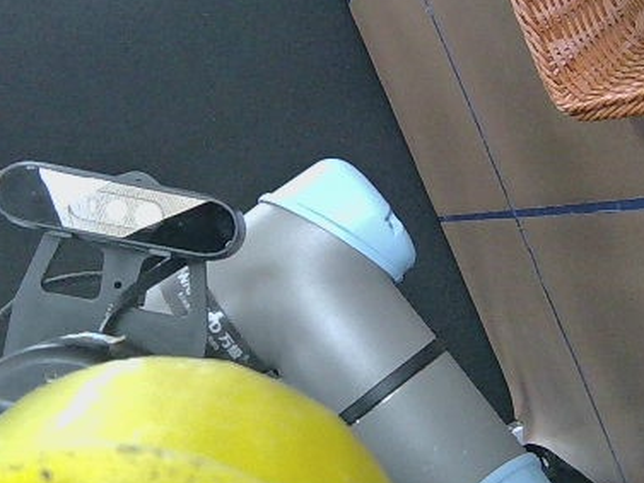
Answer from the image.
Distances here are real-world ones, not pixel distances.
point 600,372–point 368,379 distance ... 22.9 inches
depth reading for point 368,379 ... 15.6 inches
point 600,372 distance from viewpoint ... 35.2 inches
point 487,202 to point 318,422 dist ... 36.9 inches
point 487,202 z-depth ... 40.9 inches
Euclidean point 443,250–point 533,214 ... 18.2 inches
